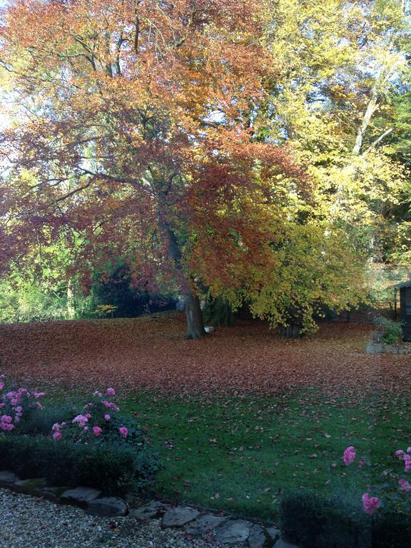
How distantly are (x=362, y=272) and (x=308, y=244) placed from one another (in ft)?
9.72

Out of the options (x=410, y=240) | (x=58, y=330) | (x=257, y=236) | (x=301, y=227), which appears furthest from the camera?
(x=410, y=240)

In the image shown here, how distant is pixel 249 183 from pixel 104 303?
12174 millimetres

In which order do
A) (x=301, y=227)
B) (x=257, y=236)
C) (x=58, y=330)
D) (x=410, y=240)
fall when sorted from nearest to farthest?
(x=257, y=236) < (x=301, y=227) < (x=58, y=330) < (x=410, y=240)

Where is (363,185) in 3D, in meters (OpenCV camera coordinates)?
(4.94, -2.75, 16.78)

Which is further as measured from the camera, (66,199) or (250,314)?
(250,314)

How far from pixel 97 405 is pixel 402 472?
3.12 meters

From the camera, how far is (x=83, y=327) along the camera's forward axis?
57.1 feet

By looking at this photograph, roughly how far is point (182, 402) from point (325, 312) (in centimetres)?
1433

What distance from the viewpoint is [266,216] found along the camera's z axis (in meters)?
12.7

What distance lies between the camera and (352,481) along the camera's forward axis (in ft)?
15.2

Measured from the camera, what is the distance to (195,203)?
36.9ft

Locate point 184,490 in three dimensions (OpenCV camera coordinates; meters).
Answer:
(-0.18, 1.90, 4.71)

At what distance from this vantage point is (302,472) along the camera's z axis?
16.5ft

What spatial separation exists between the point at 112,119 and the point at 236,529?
32.3 ft

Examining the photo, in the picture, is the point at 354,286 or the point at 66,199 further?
the point at 354,286

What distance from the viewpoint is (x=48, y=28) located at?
11859 millimetres

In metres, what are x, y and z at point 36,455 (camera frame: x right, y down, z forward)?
(-1.53, 1.65, 4.87)

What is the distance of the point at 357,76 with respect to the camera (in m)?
18.1

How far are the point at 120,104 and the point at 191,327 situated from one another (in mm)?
6883

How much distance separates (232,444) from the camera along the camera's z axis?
596 centimetres

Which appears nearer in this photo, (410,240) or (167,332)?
(167,332)

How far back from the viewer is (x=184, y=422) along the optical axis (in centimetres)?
691
